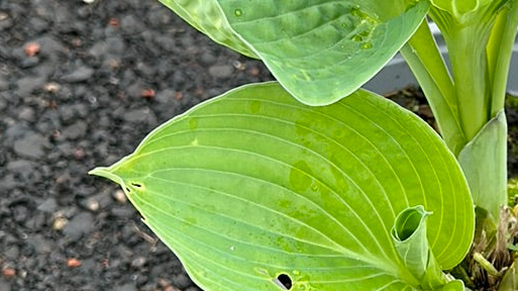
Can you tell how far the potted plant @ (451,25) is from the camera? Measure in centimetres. Close to 69 centimetres.
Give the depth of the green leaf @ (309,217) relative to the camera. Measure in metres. Roughly 0.70 metres from the viewpoint.
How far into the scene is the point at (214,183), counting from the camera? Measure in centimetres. Somewhere near 68 centimetres.
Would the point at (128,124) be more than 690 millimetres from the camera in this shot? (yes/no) yes
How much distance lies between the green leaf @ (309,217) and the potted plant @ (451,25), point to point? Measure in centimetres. I'd say 9 centimetres.
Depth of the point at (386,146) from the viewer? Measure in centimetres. Looks like 70 centimetres.
